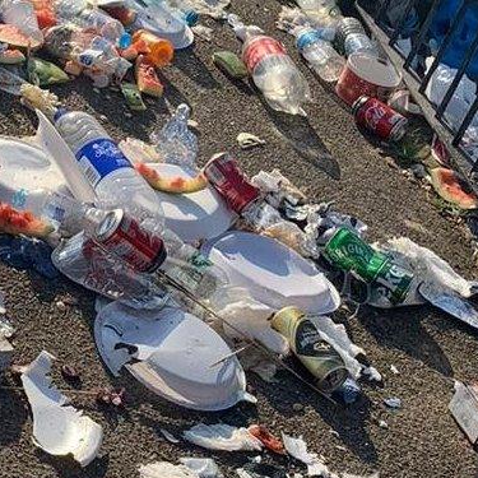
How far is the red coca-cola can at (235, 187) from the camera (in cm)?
502.7
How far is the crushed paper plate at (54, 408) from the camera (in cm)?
391.8
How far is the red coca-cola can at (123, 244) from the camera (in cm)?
439.1
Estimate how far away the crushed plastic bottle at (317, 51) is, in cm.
661.3
